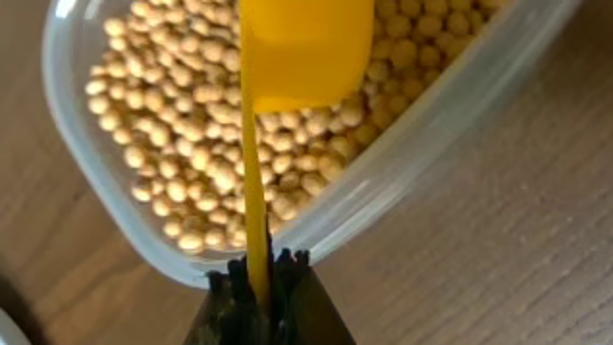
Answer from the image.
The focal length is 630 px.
### Does the gap between the lens and the spot at (465, 122) exceed 260 mm? Return JSON.
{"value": false}

### Which one is more distant from the lens: the spot at (60, 85) or the spot at (18, 191)? Return JSON.
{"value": "spot at (18, 191)"}

### the camera and the spot at (386, 212) less than 500 mm apart? Return JSON.
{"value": true}

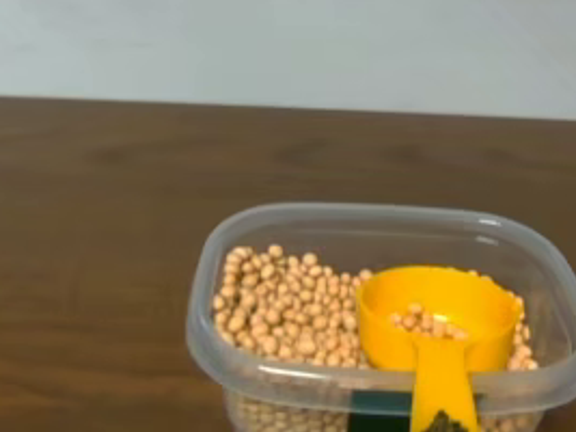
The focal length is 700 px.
### Does the gap between the lens and the spot at (361, 424) exceed 180 mm? Return JSON.
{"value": true}

### Which one is more distant from the lens: the spot at (72, 180) or the spot at (518, 314)? Return JSON.
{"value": "spot at (72, 180)"}

### the camera and the spot at (508, 348) less than 100 mm apart? Return JSON.
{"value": false}

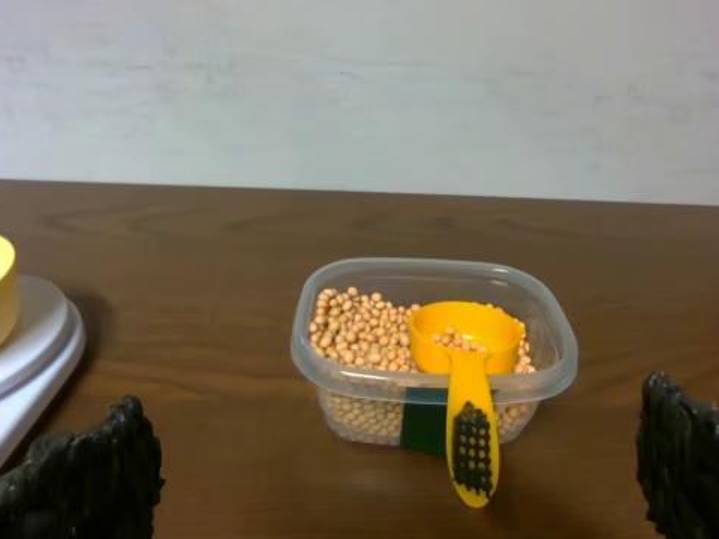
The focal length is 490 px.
### Does the gap between the lens and the spot at (138, 301) exceed 230 mm? Return JSON.
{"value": true}

### Which one is more distant from the lens: the spot at (363, 442) or the spot at (131, 147)? Return JSON.
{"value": "spot at (131, 147)"}

### the camera and the spot at (192, 187) less than 250 mm apart? Return JSON.
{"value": false}

